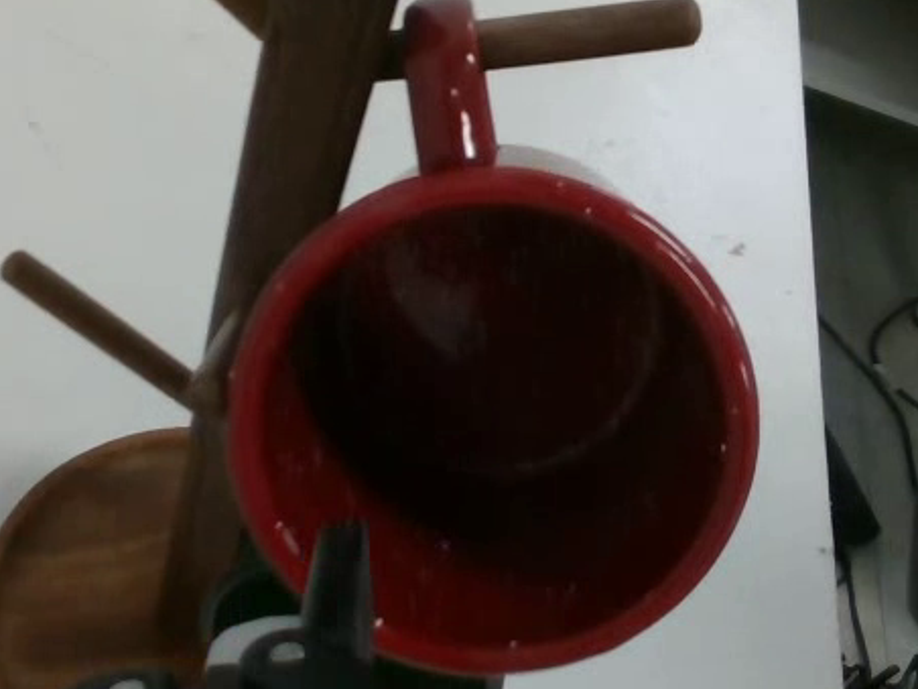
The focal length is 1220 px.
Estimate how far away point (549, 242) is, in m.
0.29
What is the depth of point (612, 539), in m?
0.27
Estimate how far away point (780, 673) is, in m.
0.50
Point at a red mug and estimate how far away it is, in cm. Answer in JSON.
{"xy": [490, 368], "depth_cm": 30.7}
